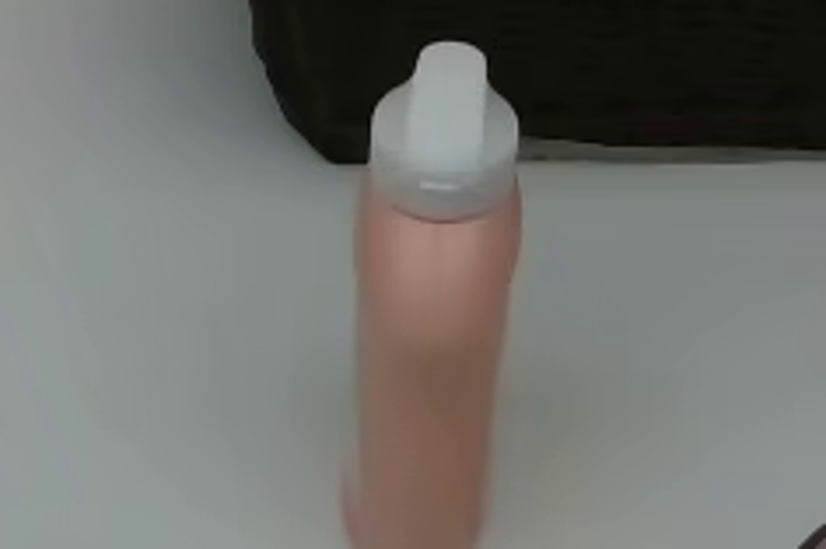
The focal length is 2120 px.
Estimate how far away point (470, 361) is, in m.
0.421
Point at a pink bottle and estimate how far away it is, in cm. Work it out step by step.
Pixel: (442, 204)
Endpoints: (357, 307), (504, 315)
Size in the image = sqrt((504 - 357)^2 + (315 - 307)^2) = 147 px
True size ≈ 2.9 cm
Distance = focal length * true size / size in the image = 2120 * 2.9 / 147 = 41.8 cm
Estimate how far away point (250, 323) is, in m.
0.520
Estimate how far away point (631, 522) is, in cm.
48.4
